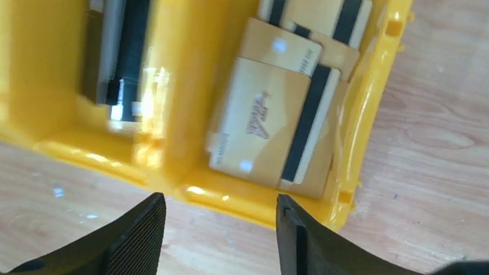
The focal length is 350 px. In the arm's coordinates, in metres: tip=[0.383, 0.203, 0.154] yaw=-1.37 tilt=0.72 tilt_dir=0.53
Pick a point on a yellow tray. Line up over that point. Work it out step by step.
Yellow tray: pixel (34, 113)
Spot straight below the gripper: (271, 153)
Gap right in the image ≈ -0.174 m
Gap up in the image ≈ 0.029 m
Image right, in the arm's axes = (cos(yaw), sin(yaw)) = (cos(-1.37), sin(-1.37)) = (0.199, -0.980)
Image up, in the arm's axes = (-sin(yaw), cos(yaw)) = (0.980, 0.199)
Move = gap right × image right + gap up × image up = -0.174 × (0.199, -0.980) + 0.029 × (0.980, 0.199) = (-0.006, 0.176) m
Target = tip + move = (0.383, 0.203) + (-0.006, 0.176) = (0.377, 0.379) m
Distance to move = √((-0.006)² + 0.176²) = 0.176 m
Already lined up (within 0.02 m)? 0.176 ≥ 0.02, so no
